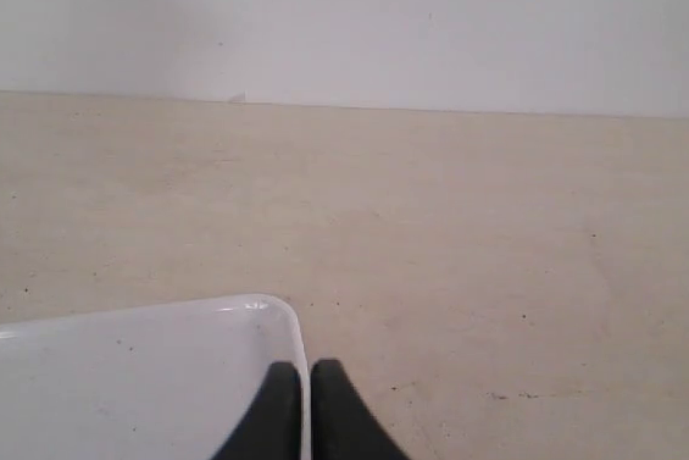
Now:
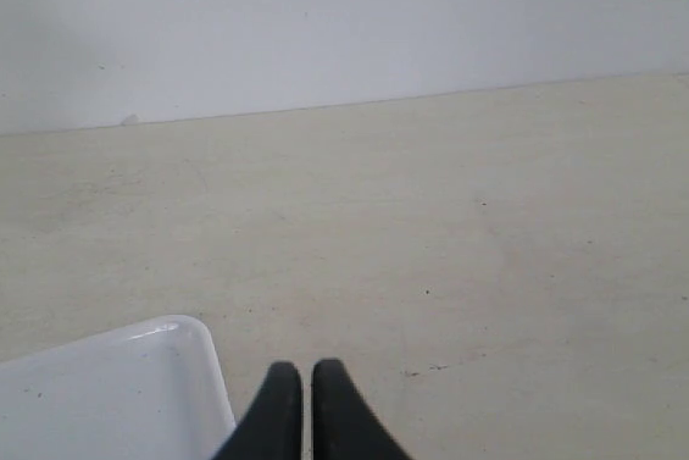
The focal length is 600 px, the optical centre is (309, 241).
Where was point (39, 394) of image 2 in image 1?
[130, 348]
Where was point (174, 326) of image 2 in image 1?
[263, 305]
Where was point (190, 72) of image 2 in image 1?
[304, 60]
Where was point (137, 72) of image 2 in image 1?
[253, 53]
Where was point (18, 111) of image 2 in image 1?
[136, 76]
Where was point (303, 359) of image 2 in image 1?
[387, 361]
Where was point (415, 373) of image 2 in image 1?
[502, 397]
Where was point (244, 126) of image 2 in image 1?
[348, 120]
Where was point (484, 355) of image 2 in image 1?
[579, 392]
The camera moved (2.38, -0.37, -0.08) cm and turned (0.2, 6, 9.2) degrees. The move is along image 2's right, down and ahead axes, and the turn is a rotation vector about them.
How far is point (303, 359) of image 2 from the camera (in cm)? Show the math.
Match in image 1: (387, 361)
Lens distortion: small
Corrected for the turn = (387, 361) rotated by (-0.2, -6, -9.2) degrees = (342, 353)
Disparity in x = 342 - 303 = 39 px
Pixels from centre = 342 - 309 = 33 px
Depth = (focal length · move right - pixels from centre · move ahead) / disparity = (600 · 2.38 - 33 · (-0.08)) / 39 = (1428 - (-2.64)) / 39 = 1430.64 / 39 = 36.7 cm
